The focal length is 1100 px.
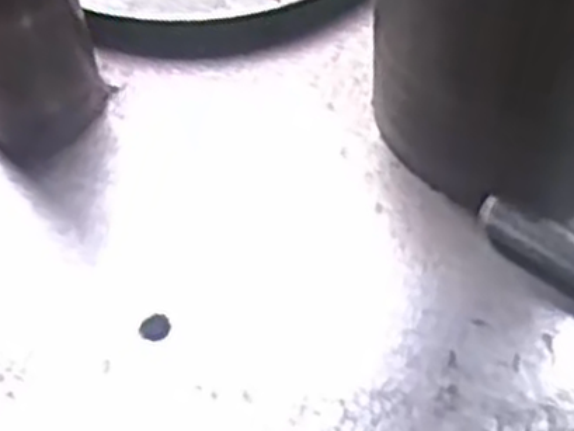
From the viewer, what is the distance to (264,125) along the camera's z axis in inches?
21.62

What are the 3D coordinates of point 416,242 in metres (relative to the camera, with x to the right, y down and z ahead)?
(0.059, 0.012, 0.499)

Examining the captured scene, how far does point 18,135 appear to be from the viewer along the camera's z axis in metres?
0.54

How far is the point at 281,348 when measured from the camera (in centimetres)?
46.9

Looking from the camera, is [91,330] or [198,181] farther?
[198,181]

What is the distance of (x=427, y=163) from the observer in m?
0.51

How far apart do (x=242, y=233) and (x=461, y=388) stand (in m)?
0.13

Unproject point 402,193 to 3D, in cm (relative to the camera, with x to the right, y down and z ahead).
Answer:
(5.4, -1.1, 51.7)

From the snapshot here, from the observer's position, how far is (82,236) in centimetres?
51.3

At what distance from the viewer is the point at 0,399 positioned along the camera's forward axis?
18.23 inches

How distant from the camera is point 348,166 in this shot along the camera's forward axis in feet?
1.74

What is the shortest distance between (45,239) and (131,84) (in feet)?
0.34

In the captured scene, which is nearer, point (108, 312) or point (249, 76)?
point (108, 312)

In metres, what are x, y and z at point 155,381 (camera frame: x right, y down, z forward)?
(-0.055, 0.069, 0.463)

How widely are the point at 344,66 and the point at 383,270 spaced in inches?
5.00

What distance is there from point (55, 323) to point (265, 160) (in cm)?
12.9

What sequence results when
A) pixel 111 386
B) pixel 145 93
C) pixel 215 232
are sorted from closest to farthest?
1. pixel 111 386
2. pixel 215 232
3. pixel 145 93

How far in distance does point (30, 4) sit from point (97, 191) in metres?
0.10

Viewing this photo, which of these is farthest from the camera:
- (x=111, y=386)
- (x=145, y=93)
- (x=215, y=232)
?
(x=145, y=93)

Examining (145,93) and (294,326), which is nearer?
(294,326)

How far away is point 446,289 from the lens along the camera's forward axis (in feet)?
1.58

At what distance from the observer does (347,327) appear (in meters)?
0.47

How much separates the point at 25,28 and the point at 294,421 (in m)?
0.22
